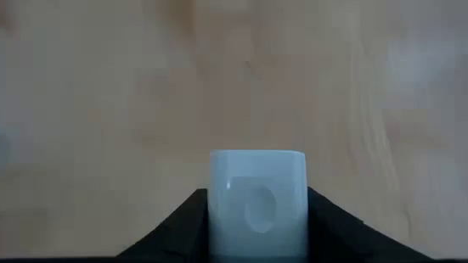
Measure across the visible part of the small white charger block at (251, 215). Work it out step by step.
Actual span: about 2.9 cm
Endpoints: (209, 215), (307, 215)
Apparent span = 307 - 209 = 98 px
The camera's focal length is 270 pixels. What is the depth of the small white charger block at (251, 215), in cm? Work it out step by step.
Depth = focal length * actual span / apparent span = 270 * 2.9 / 98 = 8.0 cm
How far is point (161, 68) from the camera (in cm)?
19.8
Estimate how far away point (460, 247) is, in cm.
17.0
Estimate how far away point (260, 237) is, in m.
0.08
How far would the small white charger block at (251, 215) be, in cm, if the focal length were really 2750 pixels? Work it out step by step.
Depth = focal length * actual span / apparent span = 2750 * 2.9 / 98 = 81.4 cm
